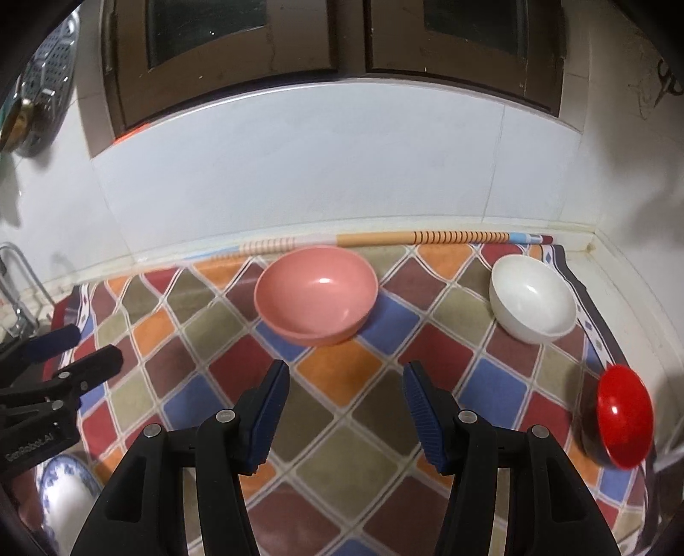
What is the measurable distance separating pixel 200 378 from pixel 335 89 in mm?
339

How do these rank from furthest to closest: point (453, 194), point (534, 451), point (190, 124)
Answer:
1. point (453, 194)
2. point (190, 124)
3. point (534, 451)

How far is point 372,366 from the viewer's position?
0.252 meters

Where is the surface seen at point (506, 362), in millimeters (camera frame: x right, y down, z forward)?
(175, 75, 242)

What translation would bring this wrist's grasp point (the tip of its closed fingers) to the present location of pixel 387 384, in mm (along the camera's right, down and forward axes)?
(38, 49, 108)

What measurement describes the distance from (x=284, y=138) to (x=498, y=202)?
12.09 inches

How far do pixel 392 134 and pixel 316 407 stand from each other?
0.298 metres

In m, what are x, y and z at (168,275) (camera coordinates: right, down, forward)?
(-0.250, -0.026, 0.310)

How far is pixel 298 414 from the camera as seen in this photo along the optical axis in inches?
8.62

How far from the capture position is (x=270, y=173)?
0.916 feet

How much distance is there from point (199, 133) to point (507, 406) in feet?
1.448

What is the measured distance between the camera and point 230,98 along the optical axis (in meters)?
0.208

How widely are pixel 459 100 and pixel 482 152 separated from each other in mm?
79

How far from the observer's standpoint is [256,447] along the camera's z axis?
66mm

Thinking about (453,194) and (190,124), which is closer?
(190,124)

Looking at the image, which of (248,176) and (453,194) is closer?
(248,176)

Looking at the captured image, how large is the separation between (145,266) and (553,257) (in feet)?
2.203

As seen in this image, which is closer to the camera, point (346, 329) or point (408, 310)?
point (346, 329)

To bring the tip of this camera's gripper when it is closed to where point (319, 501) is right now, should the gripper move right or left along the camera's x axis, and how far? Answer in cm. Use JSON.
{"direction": "left", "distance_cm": 2.3}

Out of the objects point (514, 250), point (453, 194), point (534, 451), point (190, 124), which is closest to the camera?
point (534, 451)

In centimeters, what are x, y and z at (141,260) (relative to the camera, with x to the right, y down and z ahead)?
(-33.1, -5.4, 33.0)

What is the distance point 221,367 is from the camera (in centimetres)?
25.2

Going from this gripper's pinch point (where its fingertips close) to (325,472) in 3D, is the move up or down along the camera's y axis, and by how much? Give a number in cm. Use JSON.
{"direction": "down", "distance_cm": 11.1}

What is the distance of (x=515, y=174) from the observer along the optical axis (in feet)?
0.964

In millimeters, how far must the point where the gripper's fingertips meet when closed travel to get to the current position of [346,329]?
95

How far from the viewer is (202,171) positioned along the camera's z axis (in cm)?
26.1

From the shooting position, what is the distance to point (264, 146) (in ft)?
0.834
